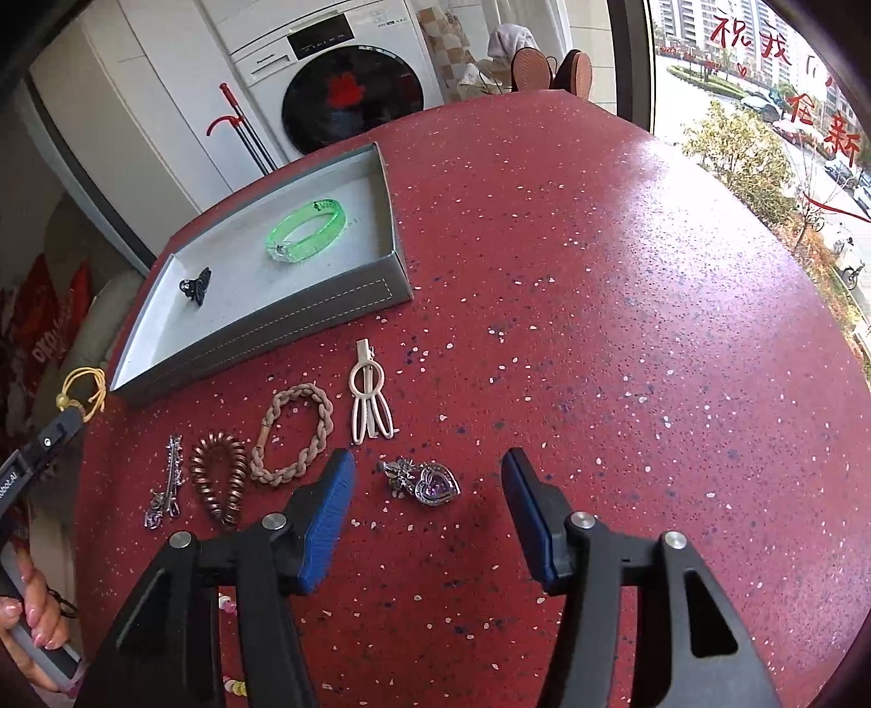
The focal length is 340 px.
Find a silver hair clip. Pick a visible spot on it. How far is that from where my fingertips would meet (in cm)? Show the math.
Where the fingertips would meet: at (428, 464), depth ≈ 12.9 cm
Silver hair clip: at (430, 482), depth ≈ 13.9 cm
Forward = object depth - fingertip depth = 13.9 - 12.9 = 1.0 cm
Right of the fingertips ≈ 0.1 cm
Down from the fingertips ≈ 1.1 cm
Distance = √(forward² + right² + down²) = √(1.0² + 0.1² + 1.1²) = 1.5 cm
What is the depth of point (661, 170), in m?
0.21
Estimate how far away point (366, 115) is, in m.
0.90
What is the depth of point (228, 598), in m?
0.13
